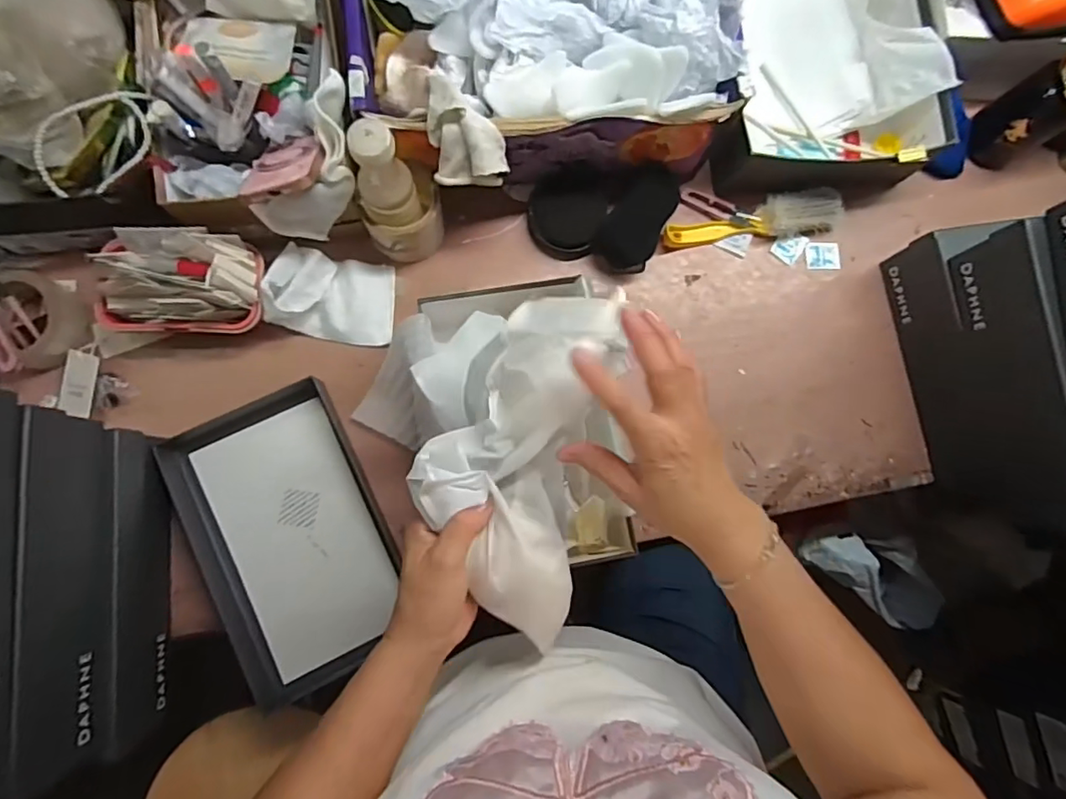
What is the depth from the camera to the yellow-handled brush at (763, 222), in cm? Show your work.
Edge pixels: (662, 234), (844, 207)
Physical size across the line of sight ≈ 22.8 cm
Size in pixels = sqrt((844 - 662)^2 + (234 - 207)^2) = 184 px
Focal length ≈ 570 px
Distance = focal length * physical size / size in pixels = 570 * 22.8 / 184 = 70.6 cm
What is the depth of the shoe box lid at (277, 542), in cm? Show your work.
Edge pixels: (232, 411), (348, 675)
Physical size across the line of sight ≈ 31.3 cm
Size in pixels = sqrt((348 - 232)^2 + (675 - 411)^2) = 288 px
Distance = focal length * physical size / size in pixels = 570 * 31.3 / 288 = 61.9 cm
